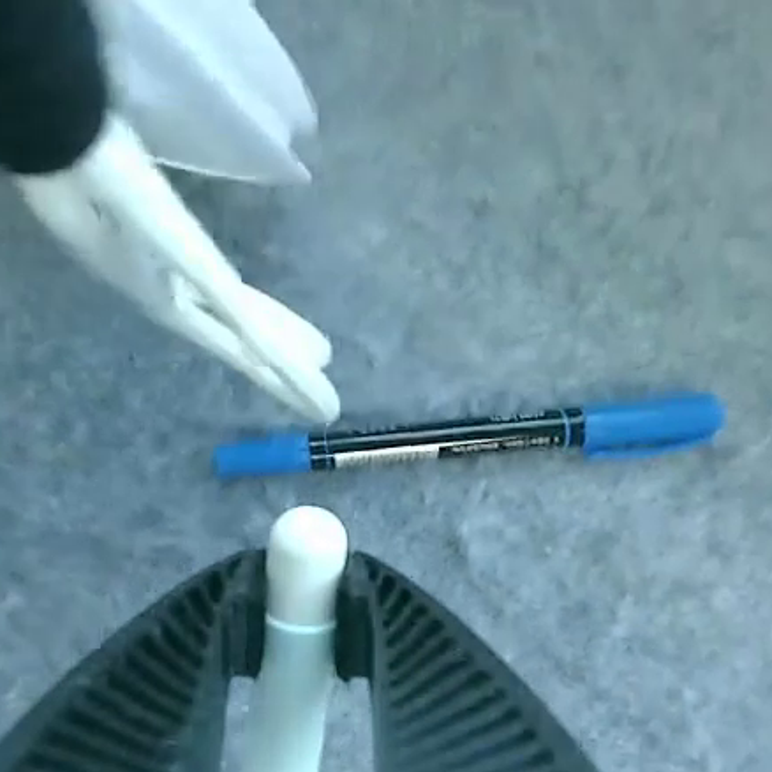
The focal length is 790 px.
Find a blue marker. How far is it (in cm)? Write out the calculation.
Position in the image: (467, 436)
Endpoints: (214, 468), (726, 416)
Size in the image = √((726 − 214)² + (468 − 416)²) = 515 px
Actual size ≈ 14.3 cm
Depth = focal length × actual size ÷ size in the image = 790 × 14.3 ÷ 515 = 21.9 cm
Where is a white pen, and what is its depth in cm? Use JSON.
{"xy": [305, 545], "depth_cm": 12.3}
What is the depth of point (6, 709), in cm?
20.4
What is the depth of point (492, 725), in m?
0.09
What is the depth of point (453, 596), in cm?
21.7
